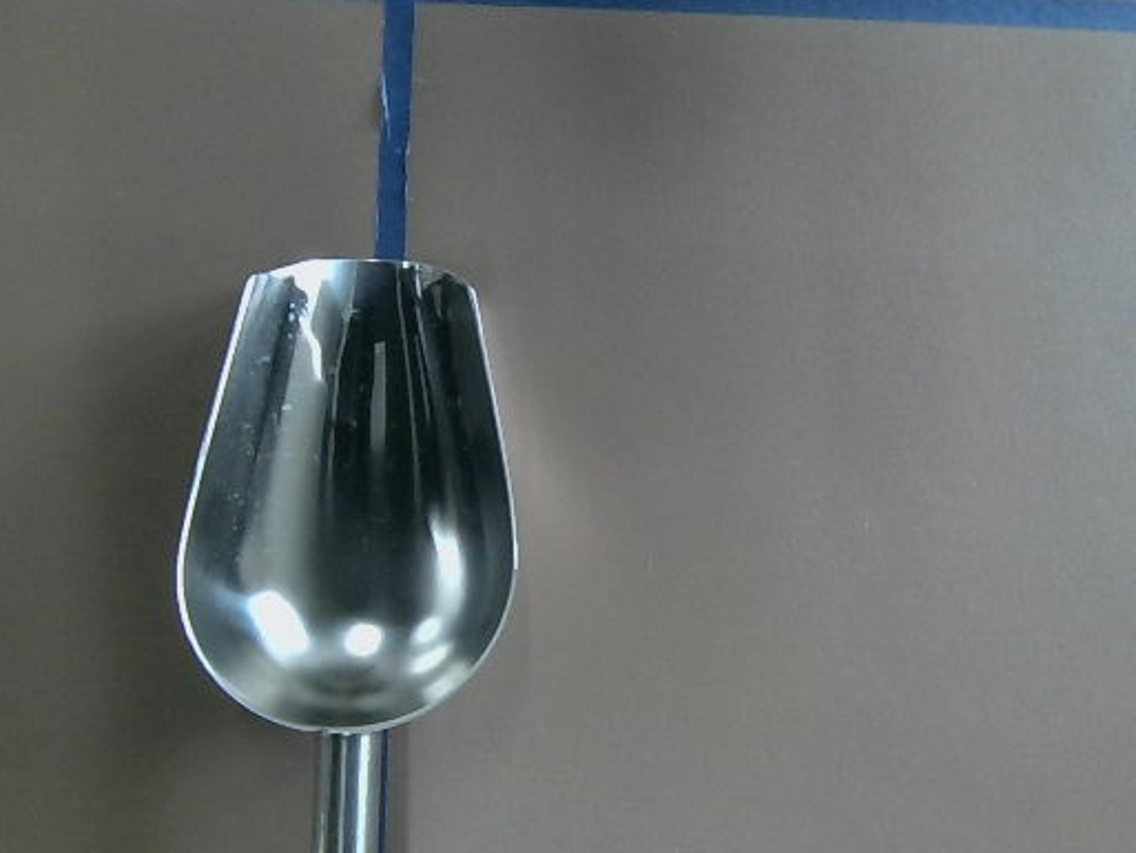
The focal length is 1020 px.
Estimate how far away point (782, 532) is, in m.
0.345
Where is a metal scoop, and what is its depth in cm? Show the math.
Position in the image: (346, 563)
Edge pixels: (183, 610), (474, 668)
Size in the image = sqrt((474 - 183)^2 + (668 - 610)^2) = 297 px
Real size ≈ 8.6 cm
Depth = focal length * real size / size in the image = 1020 * 8.6 / 297 = 29.5 cm
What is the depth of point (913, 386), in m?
0.344
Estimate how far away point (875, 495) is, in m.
0.345
